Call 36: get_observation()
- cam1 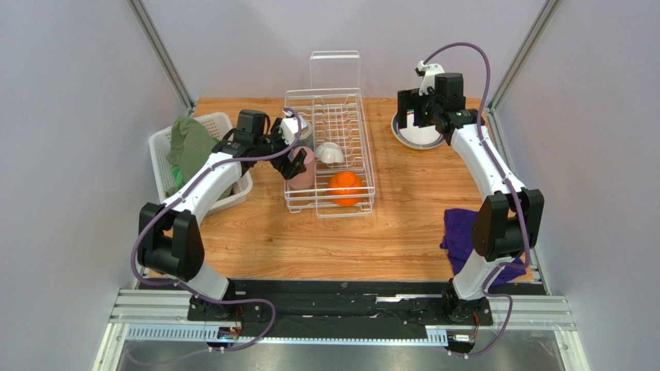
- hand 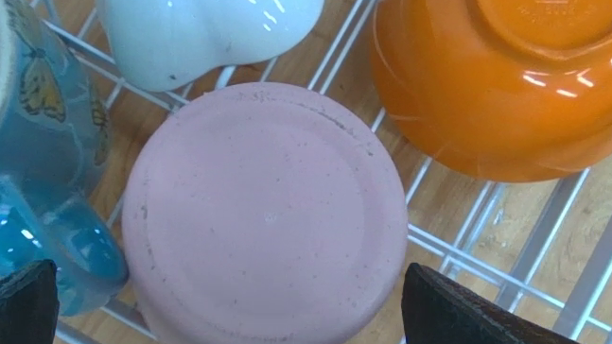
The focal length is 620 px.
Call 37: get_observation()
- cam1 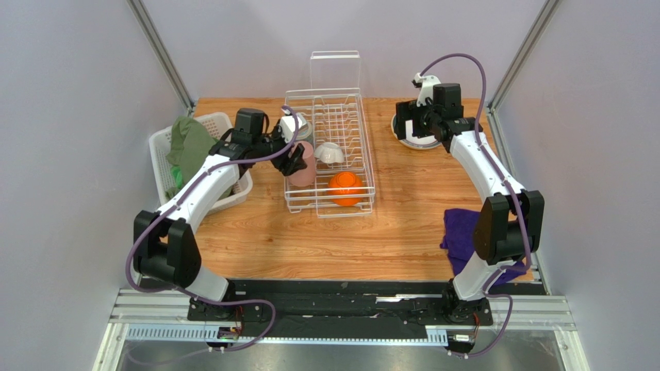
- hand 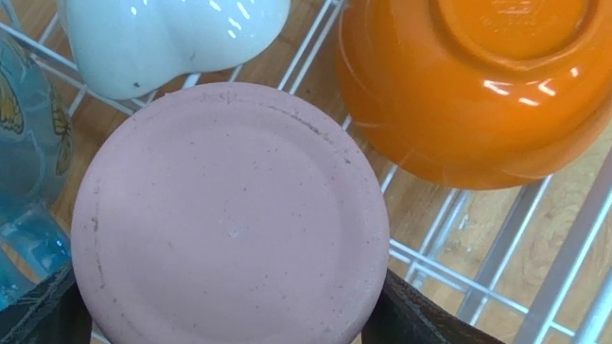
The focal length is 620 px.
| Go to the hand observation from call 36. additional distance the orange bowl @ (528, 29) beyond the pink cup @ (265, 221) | 9.0 centimeters |
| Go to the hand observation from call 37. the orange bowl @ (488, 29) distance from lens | 21.9 centimeters |
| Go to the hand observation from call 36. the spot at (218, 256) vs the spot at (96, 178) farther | the spot at (96, 178) |
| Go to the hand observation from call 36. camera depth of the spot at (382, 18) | 25.9 centimeters |
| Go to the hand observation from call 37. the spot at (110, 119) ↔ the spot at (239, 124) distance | 19.5 centimeters |
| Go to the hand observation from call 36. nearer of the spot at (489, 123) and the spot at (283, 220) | the spot at (283, 220) |
